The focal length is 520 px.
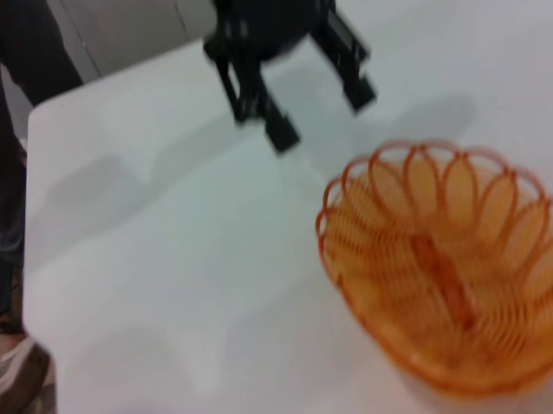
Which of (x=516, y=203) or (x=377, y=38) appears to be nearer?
(x=516, y=203)

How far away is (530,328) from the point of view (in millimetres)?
293

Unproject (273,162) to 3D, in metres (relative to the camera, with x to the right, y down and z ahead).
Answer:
(-0.008, -0.044, 0.497)

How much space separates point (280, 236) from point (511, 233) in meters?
0.172

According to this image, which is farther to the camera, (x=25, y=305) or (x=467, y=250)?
(x=25, y=305)

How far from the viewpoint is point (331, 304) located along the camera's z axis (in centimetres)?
36.5

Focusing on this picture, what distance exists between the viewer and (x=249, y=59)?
0.325 m

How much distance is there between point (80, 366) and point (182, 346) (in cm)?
7.4

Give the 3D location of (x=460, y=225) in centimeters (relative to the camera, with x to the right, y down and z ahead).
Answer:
(12.0, 1.1, 35.6)

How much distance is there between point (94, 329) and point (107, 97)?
37.1 cm

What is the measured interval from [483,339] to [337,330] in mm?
92

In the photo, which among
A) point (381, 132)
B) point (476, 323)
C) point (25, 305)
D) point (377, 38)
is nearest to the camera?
point (476, 323)

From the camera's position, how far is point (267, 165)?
49.6 cm

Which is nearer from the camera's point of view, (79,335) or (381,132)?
(79,335)

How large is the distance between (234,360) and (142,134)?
32.4 centimetres

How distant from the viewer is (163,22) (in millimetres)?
1985

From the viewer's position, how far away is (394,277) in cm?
34.1

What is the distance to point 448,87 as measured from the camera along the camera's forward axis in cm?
52.7

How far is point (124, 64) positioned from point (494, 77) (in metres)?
1.784

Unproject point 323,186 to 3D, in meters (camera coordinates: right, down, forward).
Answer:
(0.036, -0.019, 0.457)

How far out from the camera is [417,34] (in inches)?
24.36

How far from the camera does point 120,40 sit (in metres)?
1.985

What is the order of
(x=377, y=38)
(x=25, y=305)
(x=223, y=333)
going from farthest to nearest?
(x=377, y=38) > (x=25, y=305) > (x=223, y=333)
